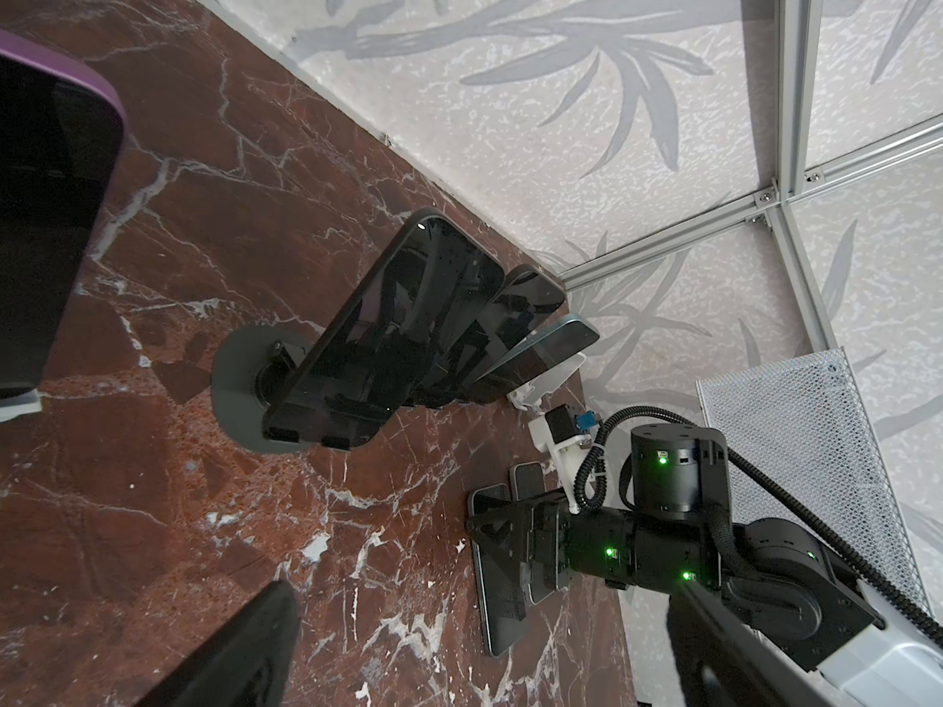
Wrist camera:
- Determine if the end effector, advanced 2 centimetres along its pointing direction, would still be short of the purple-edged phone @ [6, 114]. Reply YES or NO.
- YES
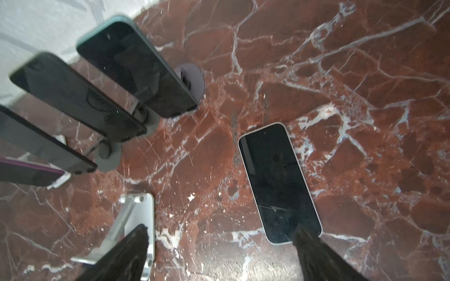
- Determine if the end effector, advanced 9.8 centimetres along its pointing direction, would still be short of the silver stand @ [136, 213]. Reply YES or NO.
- YES
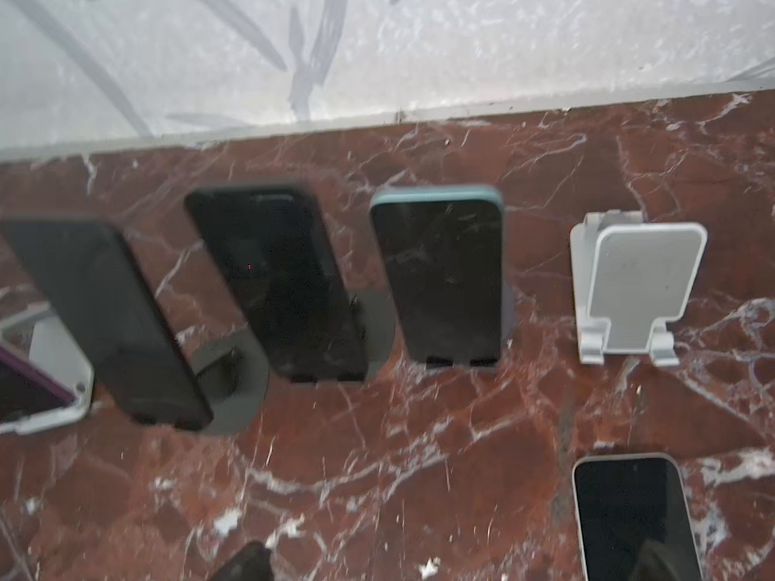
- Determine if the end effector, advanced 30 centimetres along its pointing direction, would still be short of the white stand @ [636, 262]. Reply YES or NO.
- NO
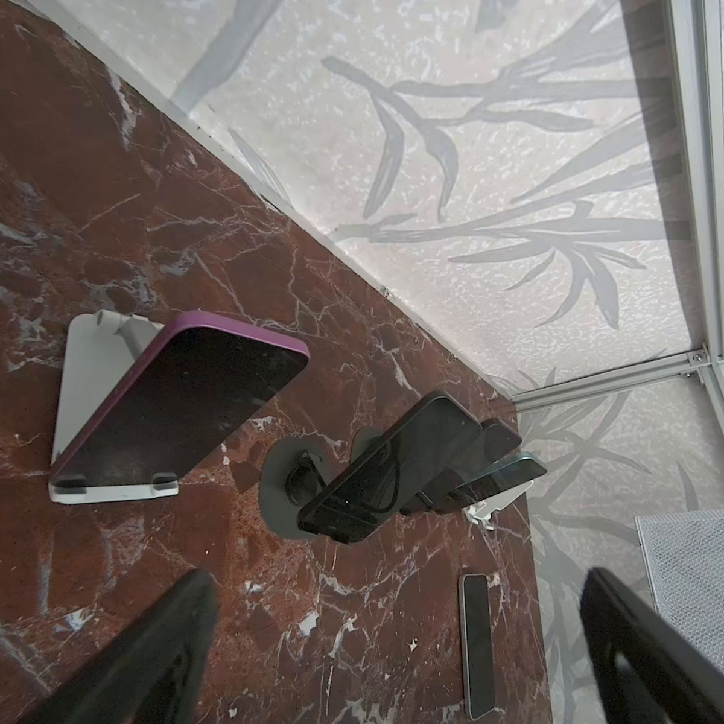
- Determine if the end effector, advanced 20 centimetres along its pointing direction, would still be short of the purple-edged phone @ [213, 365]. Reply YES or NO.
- NO
